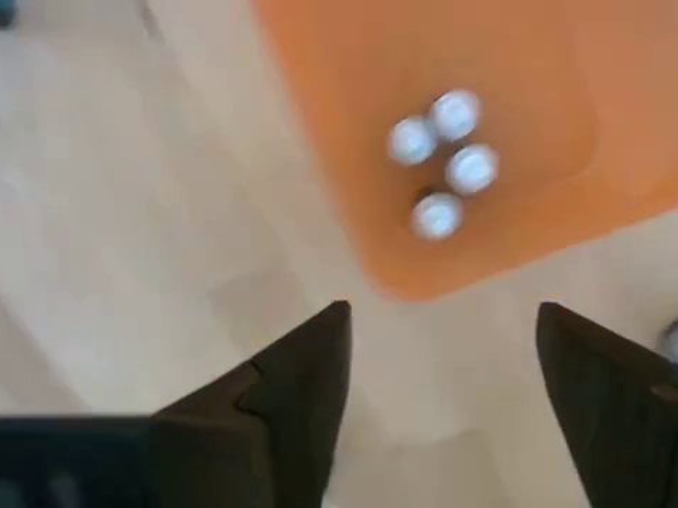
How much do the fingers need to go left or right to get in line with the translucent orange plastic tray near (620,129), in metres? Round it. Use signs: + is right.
+0.09
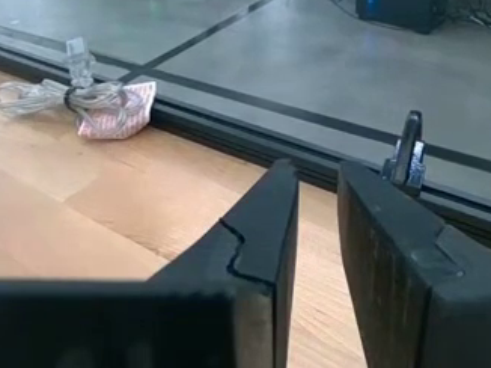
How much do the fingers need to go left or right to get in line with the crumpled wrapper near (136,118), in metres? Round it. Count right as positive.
-0.12
